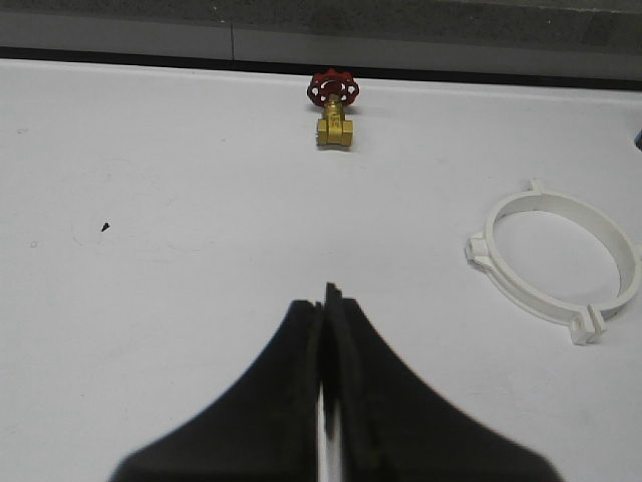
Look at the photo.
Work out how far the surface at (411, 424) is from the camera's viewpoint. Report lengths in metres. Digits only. 0.069
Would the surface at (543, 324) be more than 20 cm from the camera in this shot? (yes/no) yes
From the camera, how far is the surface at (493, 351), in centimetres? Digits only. 35.1
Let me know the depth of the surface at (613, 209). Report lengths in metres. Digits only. 0.455
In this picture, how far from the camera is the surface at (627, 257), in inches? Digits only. 15.8
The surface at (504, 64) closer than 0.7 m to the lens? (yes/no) yes
